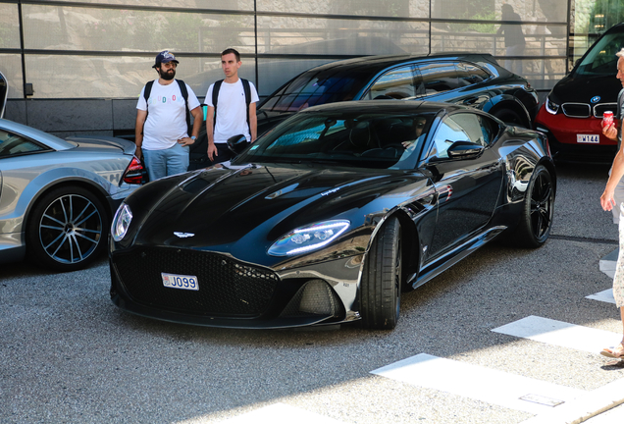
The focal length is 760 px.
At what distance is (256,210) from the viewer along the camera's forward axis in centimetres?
442

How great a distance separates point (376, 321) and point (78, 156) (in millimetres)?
3119

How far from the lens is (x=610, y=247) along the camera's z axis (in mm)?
6719

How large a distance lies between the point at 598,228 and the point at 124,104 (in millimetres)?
7335

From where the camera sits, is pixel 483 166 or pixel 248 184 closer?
pixel 248 184

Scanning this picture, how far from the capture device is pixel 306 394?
366 cm

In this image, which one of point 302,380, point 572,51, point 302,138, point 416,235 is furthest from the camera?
point 572,51

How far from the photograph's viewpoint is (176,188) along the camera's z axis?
196 inches

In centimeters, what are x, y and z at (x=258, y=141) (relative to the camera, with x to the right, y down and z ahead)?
(-41, -54, 587)

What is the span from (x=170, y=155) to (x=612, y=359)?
4440 millimetres

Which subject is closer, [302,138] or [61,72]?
[302,138]

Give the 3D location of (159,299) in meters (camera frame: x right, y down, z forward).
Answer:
(-0.89, 0.51, 4.41)

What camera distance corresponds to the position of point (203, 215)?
447 centimetres

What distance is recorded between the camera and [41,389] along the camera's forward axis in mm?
3752

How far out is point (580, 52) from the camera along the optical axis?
57.1 feet

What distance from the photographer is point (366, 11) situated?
14016 millimetres

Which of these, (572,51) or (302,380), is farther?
(572,51)

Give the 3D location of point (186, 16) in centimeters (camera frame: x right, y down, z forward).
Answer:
(-201, -315, 1223)

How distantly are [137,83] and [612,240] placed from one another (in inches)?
303

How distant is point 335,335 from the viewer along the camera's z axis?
448 centimetres

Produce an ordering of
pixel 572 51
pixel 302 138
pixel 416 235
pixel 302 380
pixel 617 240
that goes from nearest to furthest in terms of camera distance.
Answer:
pixel 302 380 < pixel 416 235 < pixel 302 138 < pixel 617 240 < pixel 572 51

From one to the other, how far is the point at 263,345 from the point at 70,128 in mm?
7975

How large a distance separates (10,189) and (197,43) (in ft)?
23.3
